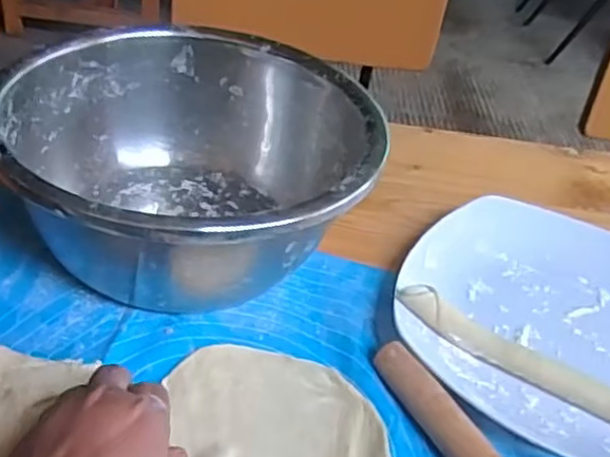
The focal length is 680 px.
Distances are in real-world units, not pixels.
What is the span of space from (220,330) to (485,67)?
2159mm

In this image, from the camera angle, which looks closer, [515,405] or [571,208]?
[515,405]

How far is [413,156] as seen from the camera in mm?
672

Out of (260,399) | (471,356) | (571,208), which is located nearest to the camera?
(260,399)

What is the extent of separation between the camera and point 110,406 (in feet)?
0.977

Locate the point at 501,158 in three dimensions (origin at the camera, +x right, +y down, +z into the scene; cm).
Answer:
(18.0, -6.4, 68.3)

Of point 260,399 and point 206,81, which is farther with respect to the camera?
point 206,81

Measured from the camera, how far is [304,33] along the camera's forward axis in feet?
3.583

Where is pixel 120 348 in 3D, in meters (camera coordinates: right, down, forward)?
(-0.118, 0.077, 0.422)

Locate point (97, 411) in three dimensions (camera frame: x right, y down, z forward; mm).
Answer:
(-93, 83, 294)

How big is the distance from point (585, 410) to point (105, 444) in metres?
0.305

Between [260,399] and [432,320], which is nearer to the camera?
[260,399]

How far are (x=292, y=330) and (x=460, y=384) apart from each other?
0.109 meters

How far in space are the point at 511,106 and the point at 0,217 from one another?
1.973 meters

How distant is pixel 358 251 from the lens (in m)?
0.547

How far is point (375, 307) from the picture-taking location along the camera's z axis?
1.604 ft

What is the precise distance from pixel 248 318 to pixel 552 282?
23.3 centimetres

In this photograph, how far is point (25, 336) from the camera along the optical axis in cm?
41.4

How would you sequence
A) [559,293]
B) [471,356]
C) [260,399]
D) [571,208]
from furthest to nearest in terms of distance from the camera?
[571,208], [559,293], [471,356], [260,399]

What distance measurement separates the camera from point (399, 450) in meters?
0.398

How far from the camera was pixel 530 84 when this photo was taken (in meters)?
2.341

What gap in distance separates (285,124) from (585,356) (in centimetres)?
25.5

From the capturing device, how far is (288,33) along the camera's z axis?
1.092 m
